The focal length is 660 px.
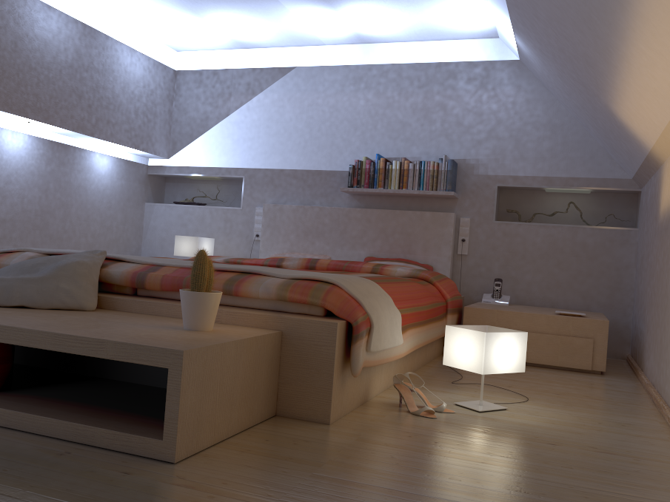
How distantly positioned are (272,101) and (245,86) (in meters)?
0.31

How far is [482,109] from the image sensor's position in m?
5.15

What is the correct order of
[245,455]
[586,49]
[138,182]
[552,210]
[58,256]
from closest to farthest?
[245,455] → [58,256] → [586,49] → [552,210] → [138,182]

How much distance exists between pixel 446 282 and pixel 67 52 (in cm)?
321

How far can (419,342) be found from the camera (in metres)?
3.30

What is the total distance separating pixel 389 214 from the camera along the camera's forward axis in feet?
17.3

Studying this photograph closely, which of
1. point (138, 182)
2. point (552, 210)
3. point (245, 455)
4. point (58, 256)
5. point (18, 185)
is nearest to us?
point (245, 455)

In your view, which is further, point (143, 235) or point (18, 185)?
point (143, 235)

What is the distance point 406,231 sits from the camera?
17.1 ft

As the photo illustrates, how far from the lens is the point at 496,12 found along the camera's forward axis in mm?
4472

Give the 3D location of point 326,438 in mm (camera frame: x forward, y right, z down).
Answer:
(2114, -29, 605)

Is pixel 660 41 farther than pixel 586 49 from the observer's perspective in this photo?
No

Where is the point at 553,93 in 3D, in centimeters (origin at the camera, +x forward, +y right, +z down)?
(492, 163, -118)

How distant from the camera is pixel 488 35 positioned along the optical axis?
5076mm

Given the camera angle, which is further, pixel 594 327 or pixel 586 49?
pixel 594 327

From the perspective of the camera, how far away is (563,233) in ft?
16.1

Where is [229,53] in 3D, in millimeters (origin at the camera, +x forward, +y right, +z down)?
(5928, -959, -1789)

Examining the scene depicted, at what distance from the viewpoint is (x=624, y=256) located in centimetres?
477

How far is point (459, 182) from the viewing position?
204 inches

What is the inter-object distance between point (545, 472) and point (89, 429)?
52.2 inches

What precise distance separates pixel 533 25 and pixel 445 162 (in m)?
1.39

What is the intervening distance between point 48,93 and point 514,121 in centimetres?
345

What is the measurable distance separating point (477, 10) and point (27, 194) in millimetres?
3518
